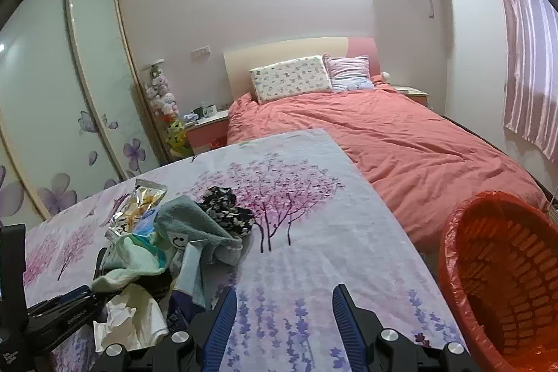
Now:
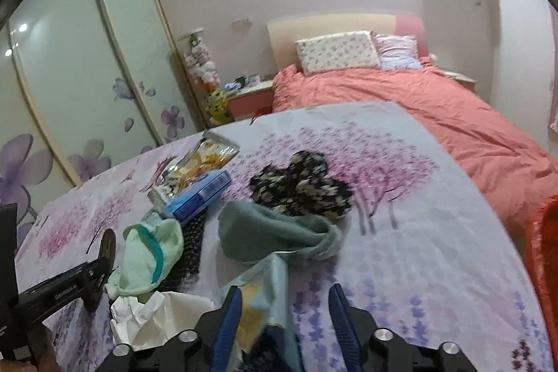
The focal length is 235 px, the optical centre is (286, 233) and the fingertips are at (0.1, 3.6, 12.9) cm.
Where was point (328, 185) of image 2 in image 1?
[230, 210]
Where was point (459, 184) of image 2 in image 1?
[362, 200]
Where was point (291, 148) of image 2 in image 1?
[219, 183]
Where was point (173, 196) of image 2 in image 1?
[126, 232]
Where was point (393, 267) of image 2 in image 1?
[283, 276]
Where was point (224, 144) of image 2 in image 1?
[154, 188]
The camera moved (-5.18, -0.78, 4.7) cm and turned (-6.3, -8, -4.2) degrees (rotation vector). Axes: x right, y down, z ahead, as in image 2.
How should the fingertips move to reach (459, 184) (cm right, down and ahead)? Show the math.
Same point in image 1: (362, 200)
Lens distortion: too large to triangulate
Depth by eye ≈ 18.5 cm
Right of the camera ≈ 17.3 cm
Down from the camera ≈ -4.9 cm
Offset = (right, down, depth) − fingertips = (17.3, -4.9, 18.5) − (0.1, 3.6, 12.9) = (17.2, -8.5, 5.6) cm
Would the fingertips close on that exact spot? no
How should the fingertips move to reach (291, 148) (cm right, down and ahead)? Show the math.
Same point in image 1: (219, 183)
Lens distortion: too large to triangulate
Depth by eye ≈ 28.1 cm
Right of the camera ≈ 0.7 cm
Down from the camera ≈ -10.6 cm
Offset = (right, down, depth) − fingertips = (0.7, -10.6, 28.1) − (0.1, 3.6, 12.9) = (0.6, -14.2, 15.2) cm
Would the fingertips close on that exact spot? no
